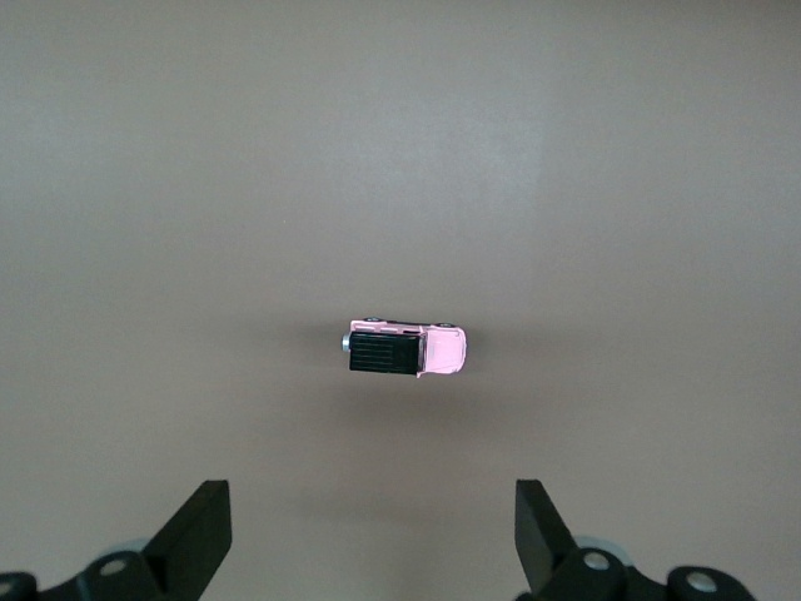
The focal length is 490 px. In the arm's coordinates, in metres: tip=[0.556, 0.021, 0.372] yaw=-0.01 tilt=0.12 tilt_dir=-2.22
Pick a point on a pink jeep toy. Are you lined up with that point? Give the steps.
Pink jeep toy: pixel (388, 347)
Going straight down, the gripper lands at: (420, 298)
Gap right in the image ≈ -0.031 m
Gap up in the image ≈ -0.041 m
Image right, in the arm's axes = (cos(yaw), sin(yaw)) = (cos(-0.01), sin(-0.01)) = (1.000, -0.010)
Image up, in the arm's axes = (-sin(yaw), cos(yaw)) = (0.010, 1.000)
Move = gap right * image right + gap up * image up = -0.031 * (1.000, -0.010) + (-0.041) * (0.010, 1.000) = (-0.031, -0.041) m
New position = tip + move = (0.556, 0.021) + (-0.031, -0.041) = (0.525, -0.020) m
Length of the move = sqrt((-0.031)^2 + (-0.041)^2) = 0.051 m
Lined up (within 0.02 m)? 0.051 >= 0.02, so no
